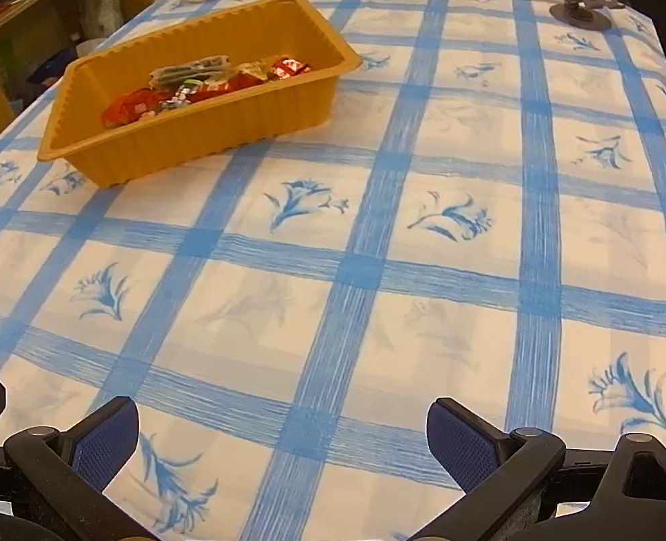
Operator: What distance is point (200, 304) from the camera at?
Robot: approximately 0.322 m
Operator: Which is nearest the camera out of point (269, 28) and point (251, 169)?
Robot: point (251, 169)
Operator: Okay, point (121, 233) versus point (111, 362): which one's closer to the camera?
Robot: point (111, 362)
Operator: How far is point (251, 177) from where the picture was taken?
Robot: approximately 0.395 m
Operator: How far is point (251, 177) to point (269, 28)?
Robot: approximately 0.225 m
Operator: Quick one: depth of point (240, 121)?
Robot: approximately 0.396 m
